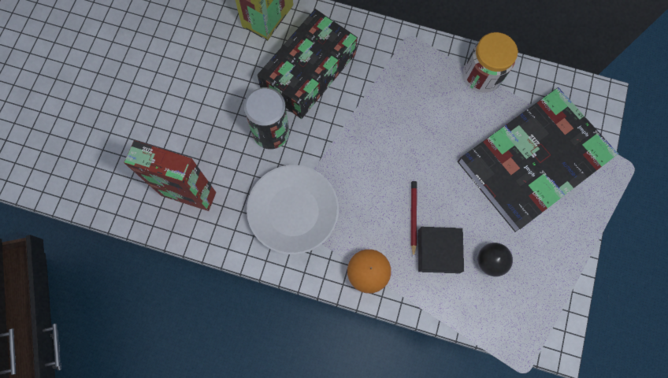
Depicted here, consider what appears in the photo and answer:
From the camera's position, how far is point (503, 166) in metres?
0.950

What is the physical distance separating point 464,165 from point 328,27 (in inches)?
13.63

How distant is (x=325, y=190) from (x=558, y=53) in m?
0.647

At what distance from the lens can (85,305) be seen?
5.738 ft

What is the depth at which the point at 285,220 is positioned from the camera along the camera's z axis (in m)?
0.938

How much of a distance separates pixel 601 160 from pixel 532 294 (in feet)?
0.880

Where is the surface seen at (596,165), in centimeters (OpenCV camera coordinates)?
(46.1, -4.1, 95.5)

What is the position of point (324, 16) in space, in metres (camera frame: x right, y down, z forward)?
(-0.018, -0.310, 0.979)

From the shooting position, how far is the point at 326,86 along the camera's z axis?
99.7 cm

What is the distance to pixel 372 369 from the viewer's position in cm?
171.7

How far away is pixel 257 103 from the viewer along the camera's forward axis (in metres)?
0.868

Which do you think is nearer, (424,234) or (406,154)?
(424,234)

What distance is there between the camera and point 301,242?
922mm

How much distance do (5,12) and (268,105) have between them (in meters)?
0.585

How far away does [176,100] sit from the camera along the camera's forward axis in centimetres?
99.8

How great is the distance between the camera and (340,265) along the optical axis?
3.035ft

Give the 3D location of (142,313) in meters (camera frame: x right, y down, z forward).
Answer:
(-0.614, 0.399, 1.747)

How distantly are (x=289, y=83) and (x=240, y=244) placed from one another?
291 mm

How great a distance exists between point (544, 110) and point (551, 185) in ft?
0.460
